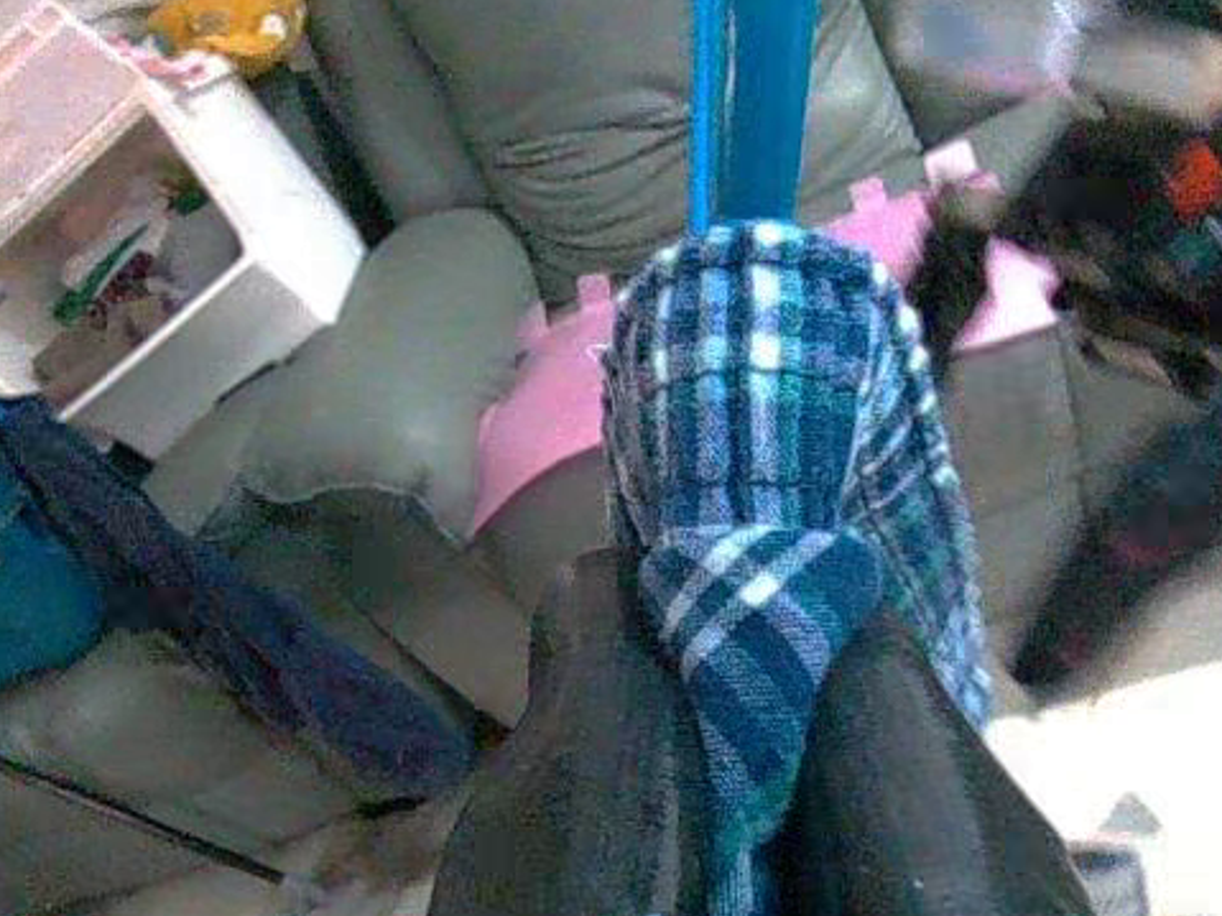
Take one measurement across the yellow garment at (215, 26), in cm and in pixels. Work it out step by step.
Real span ≈ 18.1 cm
Edge pixels: (149, 26), (302, 26)
Span in the image = 302 - 149 = 153 px
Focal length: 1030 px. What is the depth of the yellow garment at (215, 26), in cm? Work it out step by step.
Distance = focal length × real span / span in the image = 1030 × 18.1 / 153 = 121.8 cm
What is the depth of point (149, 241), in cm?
116.5
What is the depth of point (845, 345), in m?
0.080
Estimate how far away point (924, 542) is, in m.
0.120
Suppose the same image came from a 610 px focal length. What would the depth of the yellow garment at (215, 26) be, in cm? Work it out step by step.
Distance = focal length × real span / span in the image = 610 × 18.1 / 153 = 72.2 cm
